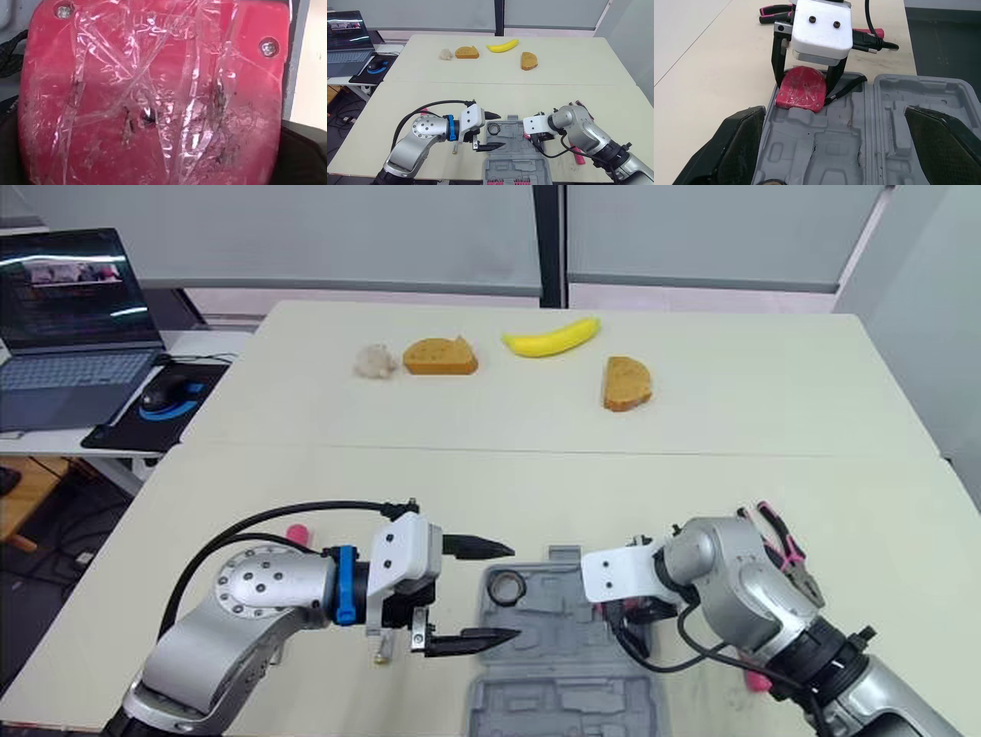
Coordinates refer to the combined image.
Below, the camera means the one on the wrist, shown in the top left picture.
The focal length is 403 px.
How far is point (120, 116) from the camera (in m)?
0.082
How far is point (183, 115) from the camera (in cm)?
8.3
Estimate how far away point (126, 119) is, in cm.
8.2
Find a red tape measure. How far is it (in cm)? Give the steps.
Pixel: (147, 152)
Opposite edges: (18, 104), (280, 131)
Size in the image = sqrt((280 - 18)^2 + (131 - 104)^2) = 263 px
Physical size ≈ 5.6 cm
Depth = focal length * physical size / size in the image = 403 * 5.6 / 263 = 8.6 cm
